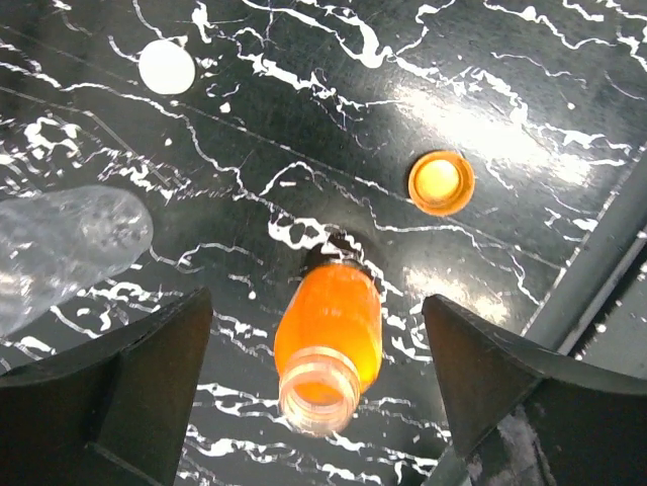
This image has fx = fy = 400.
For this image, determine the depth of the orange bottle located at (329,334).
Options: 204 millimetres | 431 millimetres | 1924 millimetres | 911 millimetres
204 millimetres
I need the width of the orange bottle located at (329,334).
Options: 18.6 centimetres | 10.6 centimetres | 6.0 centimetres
6.0 centimetres
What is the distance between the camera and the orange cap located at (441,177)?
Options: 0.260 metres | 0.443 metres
0.260 metres
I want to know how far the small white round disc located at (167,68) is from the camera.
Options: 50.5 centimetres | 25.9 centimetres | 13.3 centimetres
25.9 centimetres
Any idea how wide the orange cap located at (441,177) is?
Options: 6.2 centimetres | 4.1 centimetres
4.1 centimetres
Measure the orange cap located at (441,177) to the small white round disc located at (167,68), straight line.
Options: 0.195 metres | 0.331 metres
0.195 metres
